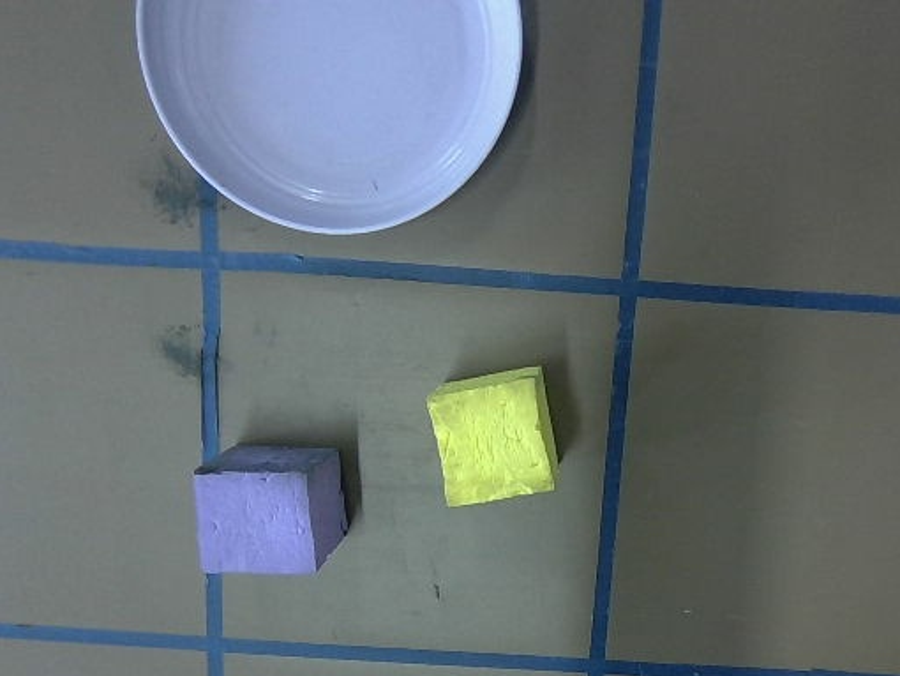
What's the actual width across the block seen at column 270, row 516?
I'd estimate 79 mm.
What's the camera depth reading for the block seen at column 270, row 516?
About 433 mm from the camera.
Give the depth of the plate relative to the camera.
The plate sits about 448 mm away.
